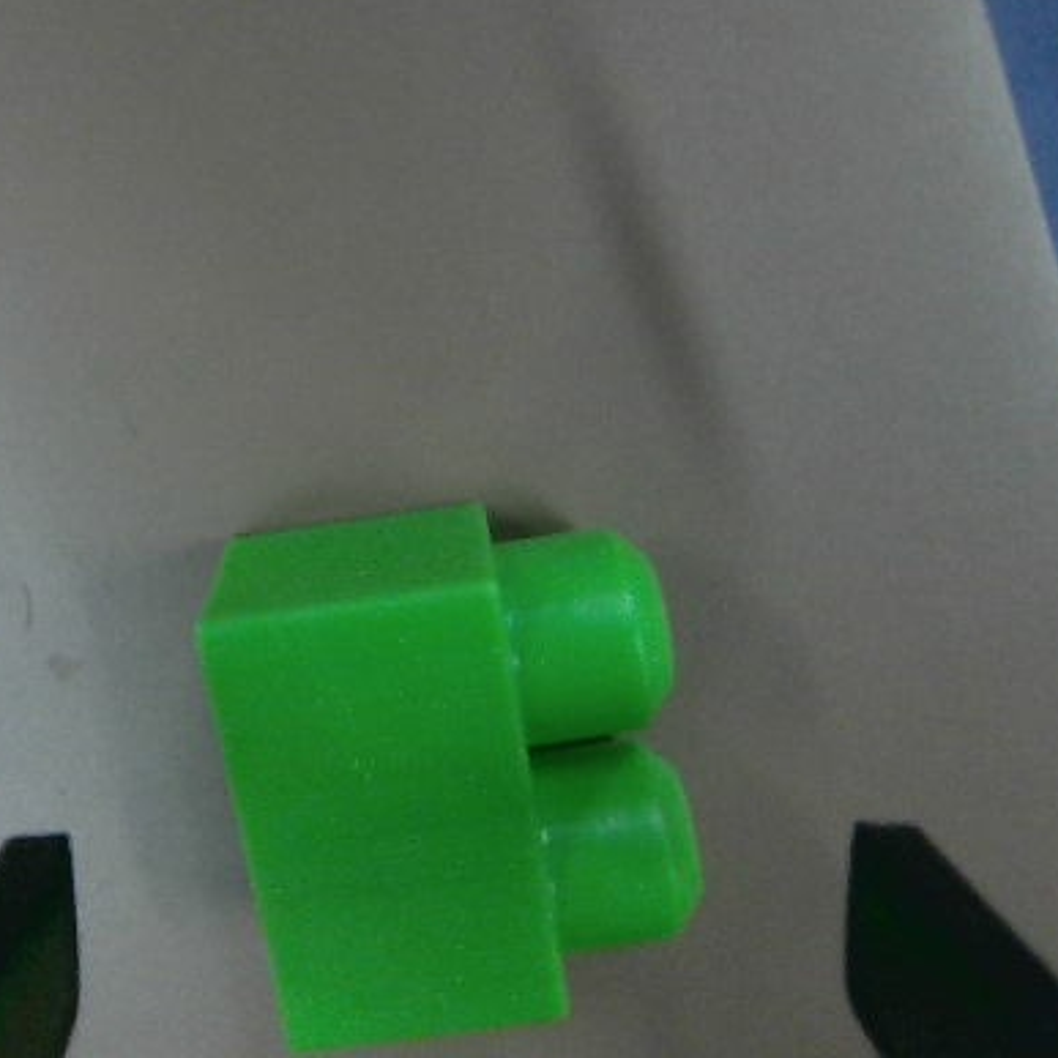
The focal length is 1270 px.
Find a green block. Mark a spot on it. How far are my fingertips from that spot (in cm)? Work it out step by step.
Where the fingertips would meet: at (454, 859), depth ≈ 16.0 cm
Green block: at (405, 668), depth ≈ 15.5 cm
Ahead = object depth - fingertip depth = 15.5 - 16.0 = -0.5 cm
Right of the fingertips ≈ -0.6 cm
Down from the fingertips ≈ -2.5 cm
Total distance = √(ahead² + right² + down²) = √((-0.5)² + (-0.6)² + (-2.5)²) = 2.6 cm
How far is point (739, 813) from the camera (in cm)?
19.1
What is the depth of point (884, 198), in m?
0.168
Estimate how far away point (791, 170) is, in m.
0.168
